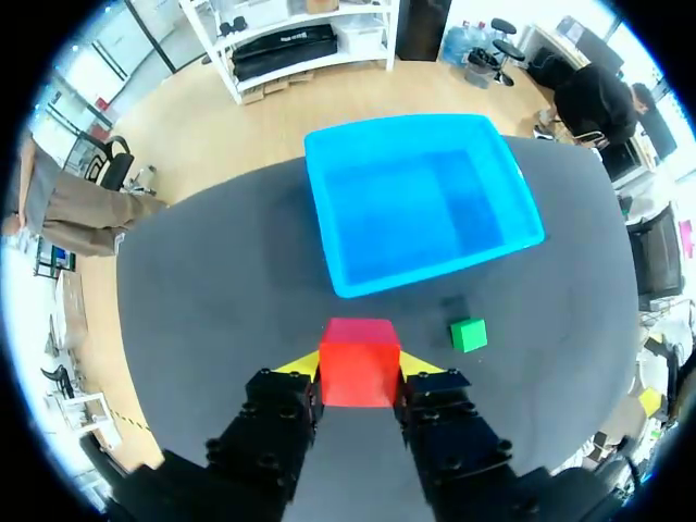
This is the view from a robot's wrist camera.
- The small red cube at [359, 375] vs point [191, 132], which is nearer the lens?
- the small red cube at [359, 375]
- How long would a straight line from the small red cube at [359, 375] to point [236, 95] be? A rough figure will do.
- about 180 cm
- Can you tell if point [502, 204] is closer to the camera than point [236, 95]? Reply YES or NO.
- YES
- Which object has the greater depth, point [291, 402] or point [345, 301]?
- point [345, 301]
